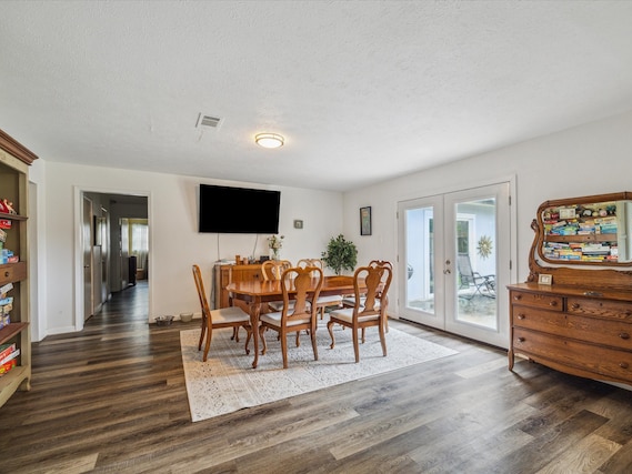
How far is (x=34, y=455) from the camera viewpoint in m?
1.77

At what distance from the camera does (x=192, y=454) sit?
1.78m

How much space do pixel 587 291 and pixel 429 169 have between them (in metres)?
2.45

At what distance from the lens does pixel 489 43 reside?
168 cm

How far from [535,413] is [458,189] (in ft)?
8.58

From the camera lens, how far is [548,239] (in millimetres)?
3042

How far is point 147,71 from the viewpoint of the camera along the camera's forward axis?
77.0 inches

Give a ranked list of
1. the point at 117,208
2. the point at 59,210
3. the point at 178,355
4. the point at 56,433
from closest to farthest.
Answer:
the point at 56,433 → the point at 178,355 → the point at 59,210 → the point at 117,208

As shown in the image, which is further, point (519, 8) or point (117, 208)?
point (117, 208)

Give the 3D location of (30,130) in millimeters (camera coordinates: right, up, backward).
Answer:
(-2736, 1021, -2947)

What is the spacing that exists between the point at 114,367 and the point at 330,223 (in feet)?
14.1

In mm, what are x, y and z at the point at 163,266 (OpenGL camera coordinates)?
(-2393, -475, -4816)

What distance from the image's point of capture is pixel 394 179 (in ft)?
16.6

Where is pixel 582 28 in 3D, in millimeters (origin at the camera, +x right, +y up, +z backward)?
(1386, 1084, -1569)

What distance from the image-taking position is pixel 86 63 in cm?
187

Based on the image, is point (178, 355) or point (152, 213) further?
point (152, 213)

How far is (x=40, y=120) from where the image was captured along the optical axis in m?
2.71

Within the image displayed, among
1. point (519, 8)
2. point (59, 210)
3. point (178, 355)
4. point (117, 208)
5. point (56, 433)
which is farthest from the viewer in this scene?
point (117, 208)

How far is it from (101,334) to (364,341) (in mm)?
3476

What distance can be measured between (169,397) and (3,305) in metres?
1.48

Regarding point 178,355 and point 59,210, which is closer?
point 178,355

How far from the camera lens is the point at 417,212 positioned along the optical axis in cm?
468

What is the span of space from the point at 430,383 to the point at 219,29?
299 centimetres
